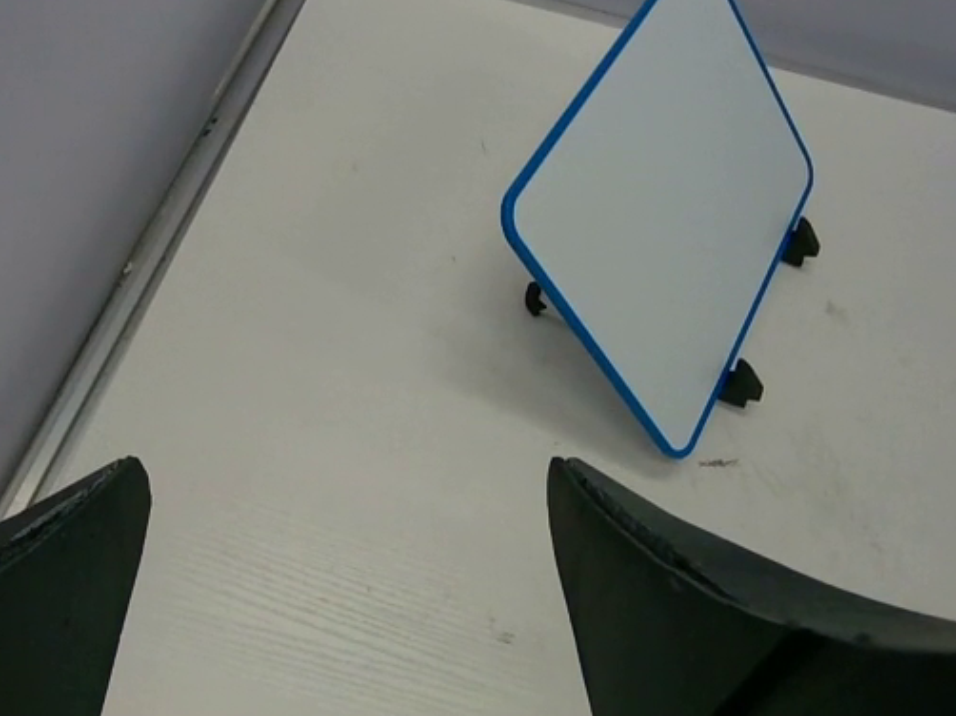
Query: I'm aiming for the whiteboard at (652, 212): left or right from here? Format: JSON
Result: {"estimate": "right"}
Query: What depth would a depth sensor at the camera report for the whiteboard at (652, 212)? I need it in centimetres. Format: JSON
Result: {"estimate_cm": 45.9}
